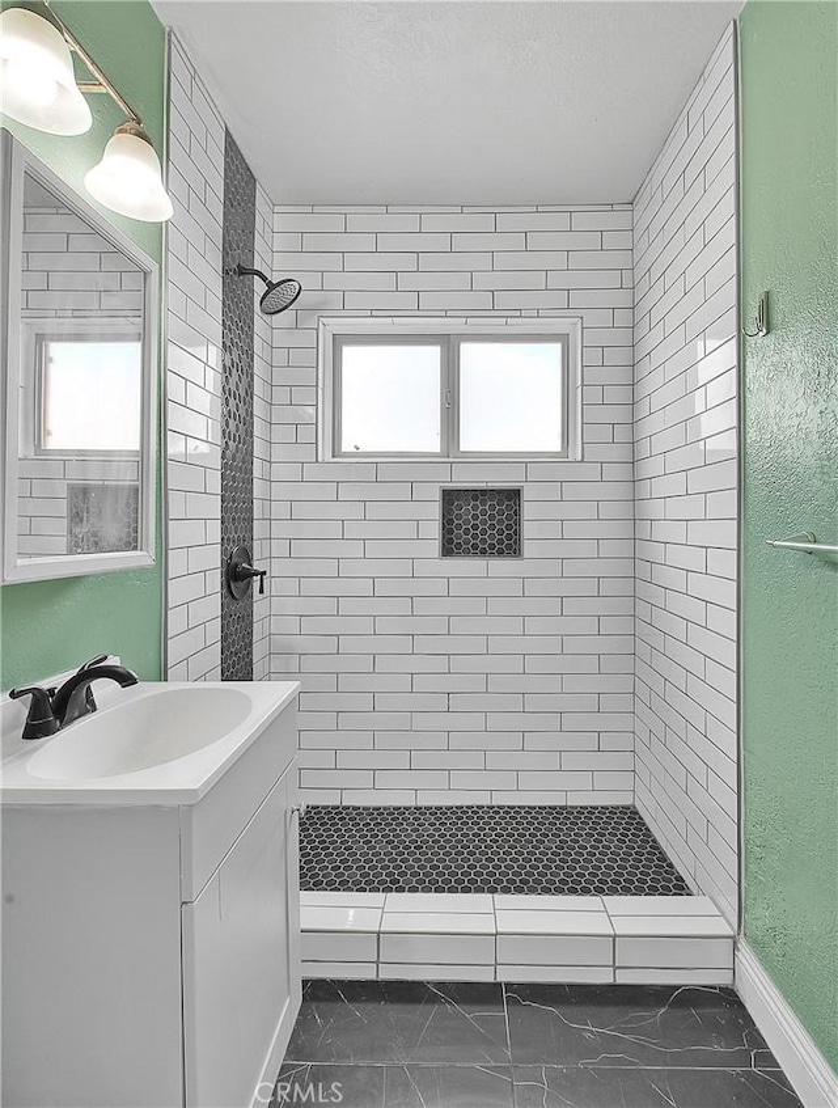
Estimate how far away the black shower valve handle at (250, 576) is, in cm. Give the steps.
Opposite edges: (230, 569), (264, 582)
Actual span ≈ 14.0 cm
Span in pixels = √((264 - 230)² + (582 - 569)²) = 36 px
Focal length ≈ 720 px
Depth = focal length × actual span / span in pixels = 720 × 14.0 / 36 = 280.0 cm
